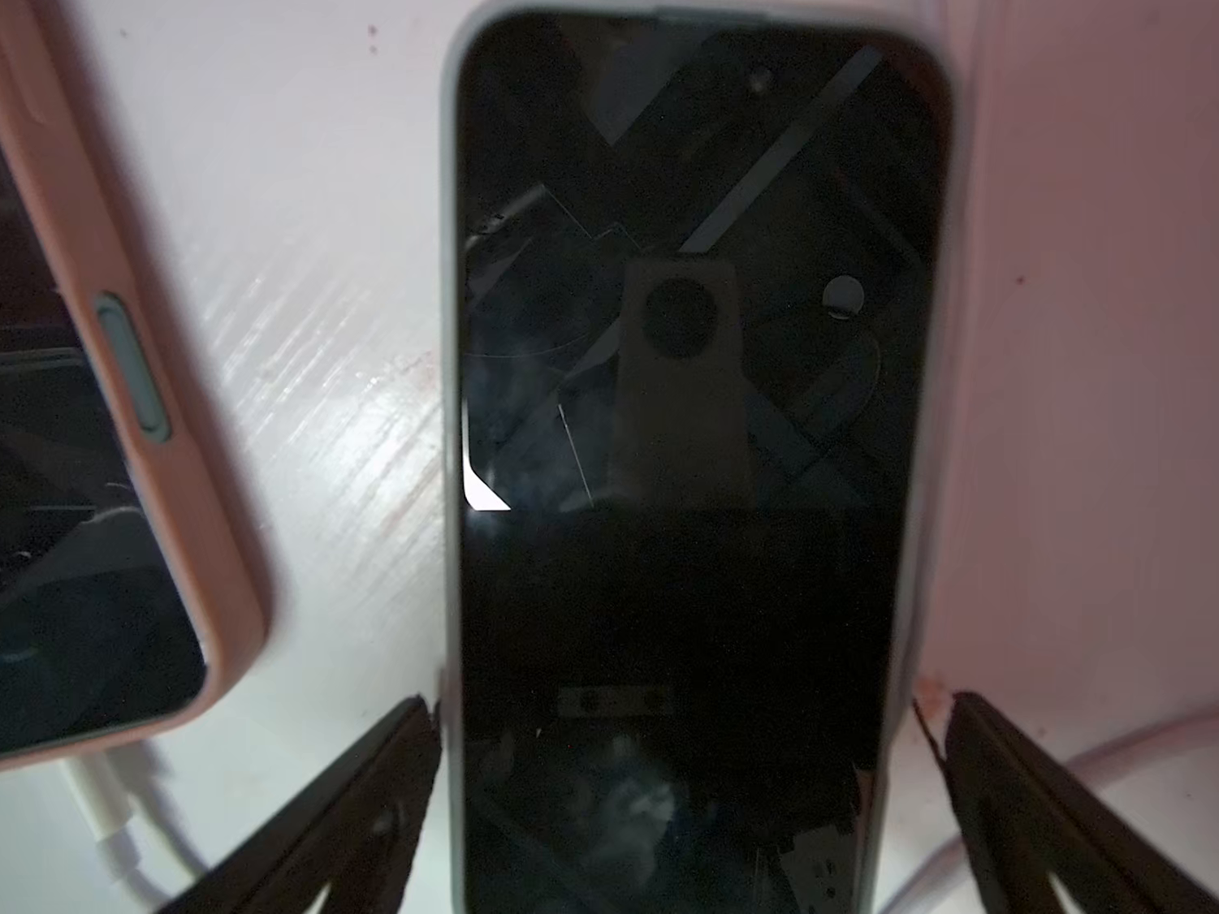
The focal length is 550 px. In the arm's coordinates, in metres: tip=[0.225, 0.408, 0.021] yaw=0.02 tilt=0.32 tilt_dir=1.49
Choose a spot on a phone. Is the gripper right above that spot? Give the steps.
Phone: pixel (700, 293)
Spot straight below the gripper: (685, 728)
Gap right in the image ≈ 0.001 m
Gap up in the image ≈ 0.069 m
Image right, in the arm's axes = (cos(yaw), sin(yaw)) = (cos(0.02), sin(0.02)) = (1.000, 0.020)
Image up, in the arm's axes = (-sin(yaw), cos(yaw)) = (-0.020, 1.000)
Move = gap right · image right + gap up · image up = 0.001 · (1.000, 0.020) + 0.069 · (-0.020, 1.000) = (0.000, 0.069) m
Goal = tip + move = (0.225, 0.408) + (0.000, 0.069) = (0.225, 0.477) m
Length of the move = √(0.000² + 0.069²) = 0.069 m
Lined up (within 0.02 m)? 0.069 ≥ 0.02, so no
